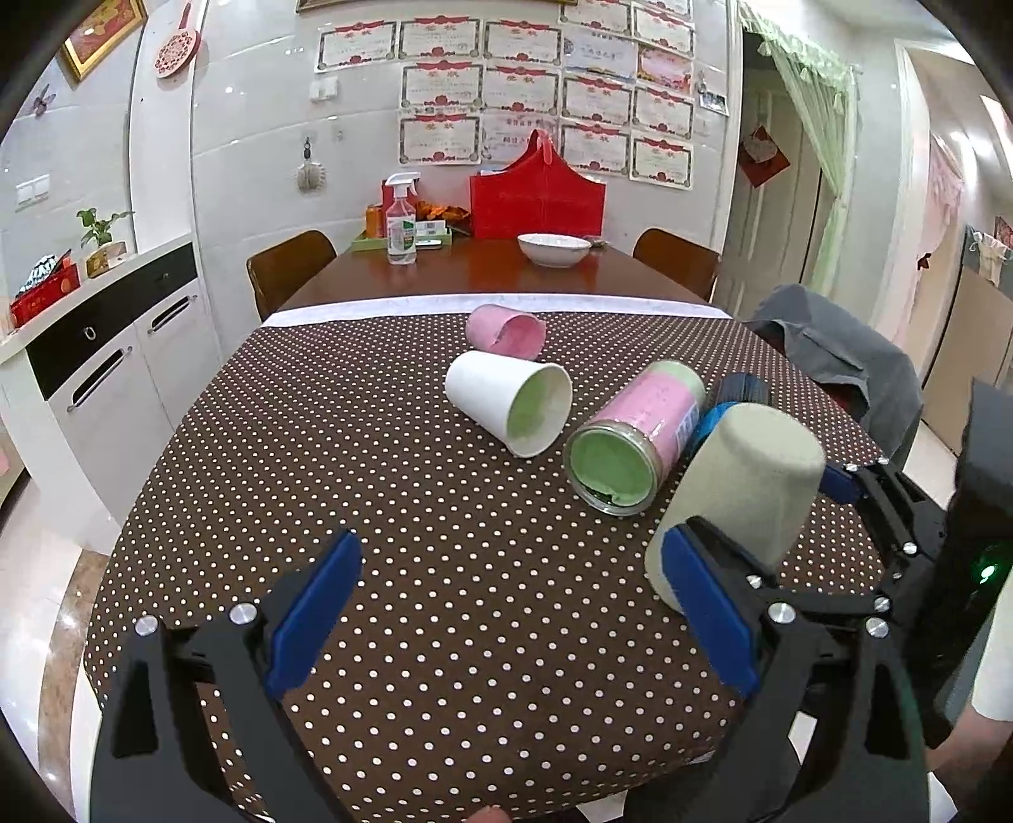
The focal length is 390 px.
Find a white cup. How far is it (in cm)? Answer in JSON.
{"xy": [507, 406], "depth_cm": 26.7}
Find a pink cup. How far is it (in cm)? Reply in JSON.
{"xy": [505, 330], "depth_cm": 40.9}
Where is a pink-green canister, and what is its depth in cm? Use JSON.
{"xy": [634, 444], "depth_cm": 22.3}
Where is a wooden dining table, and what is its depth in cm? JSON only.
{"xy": [482, 273], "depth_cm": 74.5}
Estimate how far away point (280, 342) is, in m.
0.467
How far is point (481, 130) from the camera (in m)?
1.042
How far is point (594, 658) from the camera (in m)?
0.177
